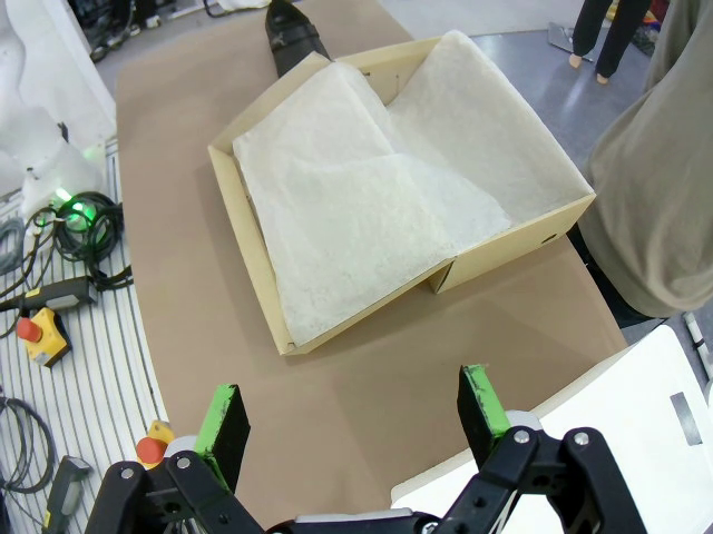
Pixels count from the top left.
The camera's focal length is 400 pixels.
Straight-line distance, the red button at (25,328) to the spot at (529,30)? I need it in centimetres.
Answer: 301.2
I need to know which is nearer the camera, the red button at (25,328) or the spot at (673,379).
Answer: spot at (673,379)
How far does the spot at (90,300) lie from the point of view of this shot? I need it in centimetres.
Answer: 62.0
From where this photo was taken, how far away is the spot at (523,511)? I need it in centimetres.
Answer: 37.2
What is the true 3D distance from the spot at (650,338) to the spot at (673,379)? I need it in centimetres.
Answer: 7.0
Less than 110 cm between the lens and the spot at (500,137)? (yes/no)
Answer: yes
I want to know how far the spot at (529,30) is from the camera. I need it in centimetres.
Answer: 221.9
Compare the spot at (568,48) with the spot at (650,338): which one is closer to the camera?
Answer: spot at (650,338)
